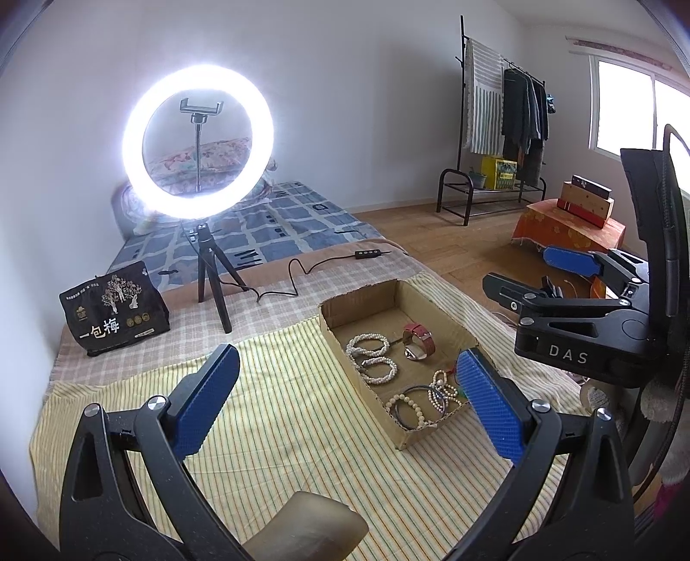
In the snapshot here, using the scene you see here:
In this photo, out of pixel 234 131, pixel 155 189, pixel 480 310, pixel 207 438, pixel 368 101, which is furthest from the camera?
pixel 368 101

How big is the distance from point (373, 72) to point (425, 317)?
1.801 metres

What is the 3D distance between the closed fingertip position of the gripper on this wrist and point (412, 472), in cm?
24.6

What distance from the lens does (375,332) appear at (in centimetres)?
44.9

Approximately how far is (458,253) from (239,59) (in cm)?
175.4

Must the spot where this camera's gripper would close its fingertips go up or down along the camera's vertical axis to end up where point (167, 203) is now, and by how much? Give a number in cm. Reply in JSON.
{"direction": "up", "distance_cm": 15.1}

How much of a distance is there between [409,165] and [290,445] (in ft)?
6.911

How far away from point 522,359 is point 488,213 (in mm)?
2032

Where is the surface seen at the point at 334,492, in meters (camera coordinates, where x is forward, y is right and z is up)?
(0.226, -0.013, -0.251)

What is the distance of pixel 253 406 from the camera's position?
0.326m

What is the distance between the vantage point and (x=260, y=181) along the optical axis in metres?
1.125

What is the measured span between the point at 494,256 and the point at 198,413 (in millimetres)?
1642

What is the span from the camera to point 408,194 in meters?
2.130

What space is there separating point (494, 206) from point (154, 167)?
264.6 centimetres

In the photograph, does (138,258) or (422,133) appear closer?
(138,258)

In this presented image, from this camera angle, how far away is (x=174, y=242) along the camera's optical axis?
2.810 feet

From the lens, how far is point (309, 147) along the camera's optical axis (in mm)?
1602

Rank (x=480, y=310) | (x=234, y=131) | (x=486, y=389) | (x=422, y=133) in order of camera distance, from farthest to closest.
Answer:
(x=422, y=133), (x=234, y=131), (x=480, y=310), (x=486, y=389)

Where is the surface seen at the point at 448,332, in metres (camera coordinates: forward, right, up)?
(0.396, 0.164, -0.096)

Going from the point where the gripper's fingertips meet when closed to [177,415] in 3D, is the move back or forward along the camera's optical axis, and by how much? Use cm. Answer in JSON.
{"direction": "back", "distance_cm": 6.7}

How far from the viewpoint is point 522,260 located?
53.70 inches

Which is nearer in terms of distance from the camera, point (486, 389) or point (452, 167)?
point (486, 389)

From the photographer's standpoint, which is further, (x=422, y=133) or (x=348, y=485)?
(x=422, y=133)

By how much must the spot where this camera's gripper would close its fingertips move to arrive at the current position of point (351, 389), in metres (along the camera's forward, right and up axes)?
(0.227, 0.008, -0.134)

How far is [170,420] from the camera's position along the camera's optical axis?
6.1 centimetres

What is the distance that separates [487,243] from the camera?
1555mm

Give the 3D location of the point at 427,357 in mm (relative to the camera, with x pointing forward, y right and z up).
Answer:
(397, 130, -137)
